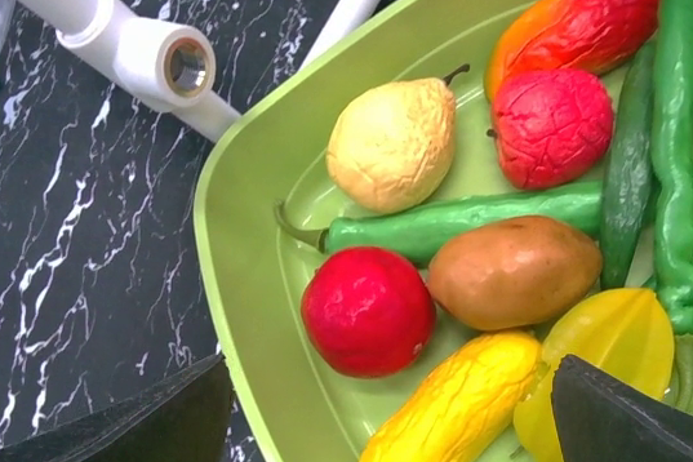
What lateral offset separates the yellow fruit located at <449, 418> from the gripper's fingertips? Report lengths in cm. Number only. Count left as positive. -2.9
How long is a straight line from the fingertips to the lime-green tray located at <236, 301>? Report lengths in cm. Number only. 19.3
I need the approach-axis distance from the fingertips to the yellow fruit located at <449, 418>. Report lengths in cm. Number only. 5.1
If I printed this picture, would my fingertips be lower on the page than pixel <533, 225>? yes
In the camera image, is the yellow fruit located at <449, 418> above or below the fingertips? below
